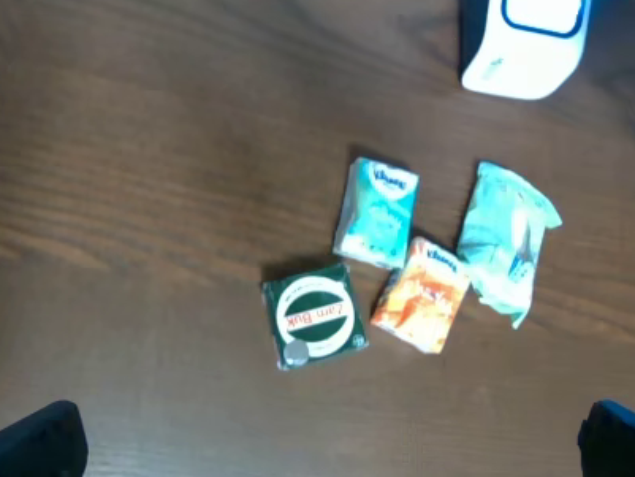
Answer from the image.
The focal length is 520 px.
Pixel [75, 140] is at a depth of 37.9 cm.
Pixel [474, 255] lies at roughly 38.5 cm from the camera.
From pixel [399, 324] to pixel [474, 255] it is 7.8 cm.
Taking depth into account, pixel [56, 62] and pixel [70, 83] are 1.9 cm apart.
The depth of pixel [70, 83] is 38.7 cm.
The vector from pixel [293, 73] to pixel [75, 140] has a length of 17.6 cm.
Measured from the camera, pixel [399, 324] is 37.0 cm away.
